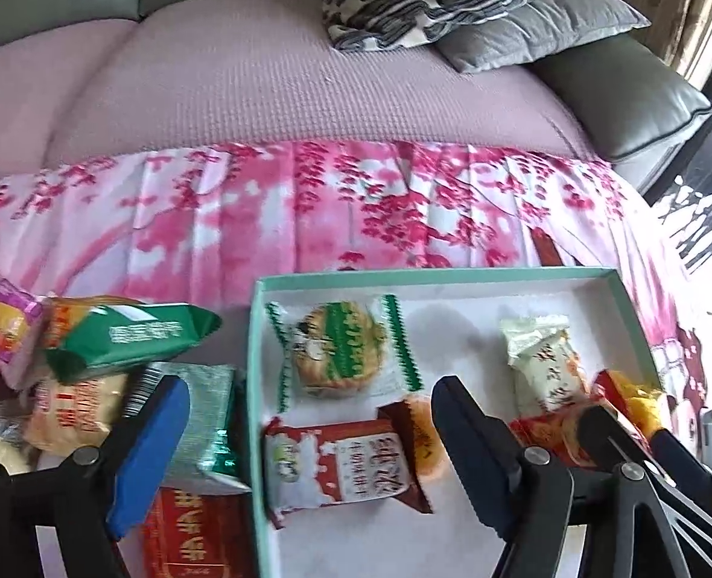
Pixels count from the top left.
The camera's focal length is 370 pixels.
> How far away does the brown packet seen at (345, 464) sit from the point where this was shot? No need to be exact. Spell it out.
One hundred sixty millimetres.
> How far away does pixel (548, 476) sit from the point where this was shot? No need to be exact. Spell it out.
Sixty-seven millimetres.
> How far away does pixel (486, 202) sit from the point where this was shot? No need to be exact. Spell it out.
Three hundred twelve millimetres.
